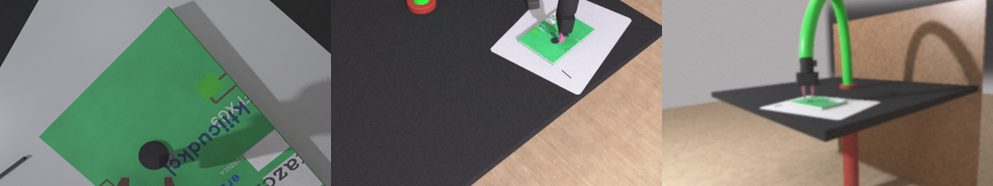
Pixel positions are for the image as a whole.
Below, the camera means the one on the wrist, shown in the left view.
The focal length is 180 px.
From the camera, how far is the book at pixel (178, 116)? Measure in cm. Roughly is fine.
~13 centimetres.
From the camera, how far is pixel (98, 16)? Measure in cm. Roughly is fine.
~13 centimetres.
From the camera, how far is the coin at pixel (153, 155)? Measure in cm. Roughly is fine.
~13 centimetres.
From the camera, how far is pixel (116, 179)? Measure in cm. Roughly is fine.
~14 centimetres.
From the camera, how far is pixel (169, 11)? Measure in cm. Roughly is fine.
~12 centimetres.
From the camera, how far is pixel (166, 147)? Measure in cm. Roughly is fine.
~14 centimetres.
